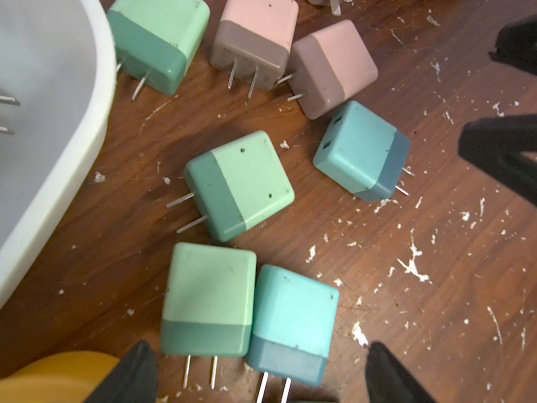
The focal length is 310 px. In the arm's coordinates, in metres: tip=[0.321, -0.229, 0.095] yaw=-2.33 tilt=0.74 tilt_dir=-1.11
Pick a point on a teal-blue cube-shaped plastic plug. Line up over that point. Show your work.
Teal-blue cube-shaped plastic plug: pixel (292, 317)
Going straight down, the gripper lands at: (222, 314)
Gap right in the picture ≈ 0.035 m
Gap up in the picture ≈ -0.004 m
Picture right, in the arm's axes = (cos(yaw), sin(yaw)) = (cos(-2.33), sin(-2.33)) = (-0.688, -0.725)
Picture up, in the arm's axes = (-sin(yaw), cos(yaw)) = (0.725, -0.688)
Move = gap right * picture right + gap up * picture up = 0.035 * (-0.688, -0.725) + (-0.004) * (0.725, -0.688) = (-0.027, -0.023) m
New position = tip + move = (0.321, -0.229) + (-0.027, -0.023) = (0.294, -0.252) m
Distance to move = sqrt((-0.027)^2 + (-0.023)^2) = 0.035 m
Lined up to begin with (within 0.02 m)? 0.035 >= 0.02, so no
